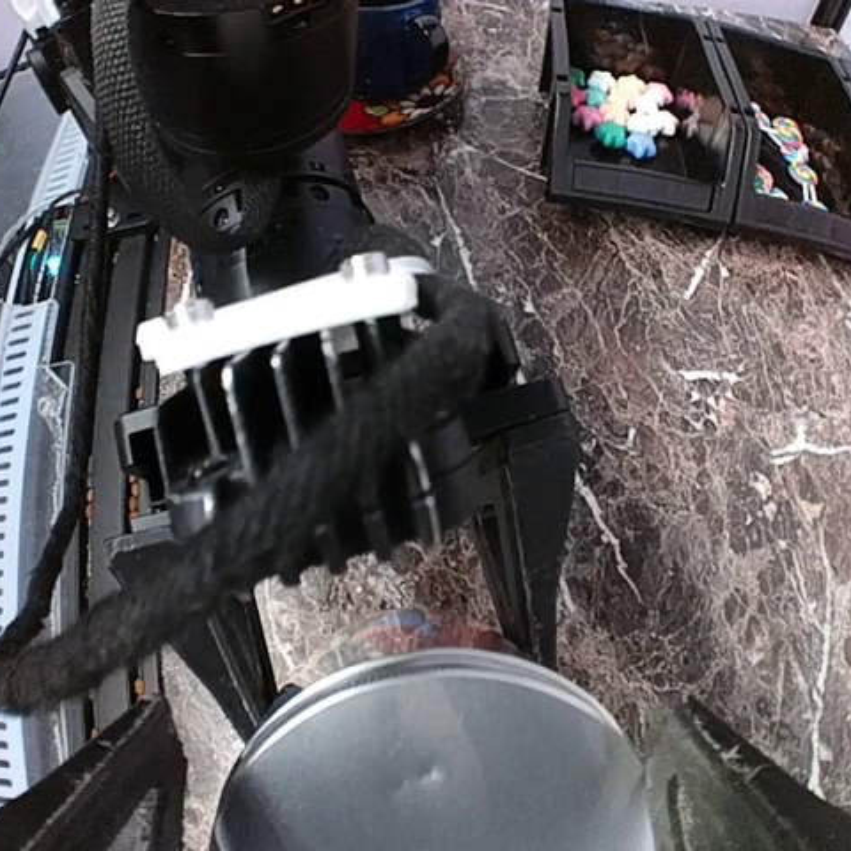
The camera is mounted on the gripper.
### Relative to the gripper, how far over to the left or right is the dark blue cup in millimeters? Answer in JSON. Use signs: + is right.
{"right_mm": -8}

### Work out whether, in its camera frame, the gripper shifts up or down to point straight at the dark blue cup. Answer in JSON.
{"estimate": "up"}

### How far to go forward till I'm level with the dark blue cup in millimeters? Answer in JSON.
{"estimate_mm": 364}

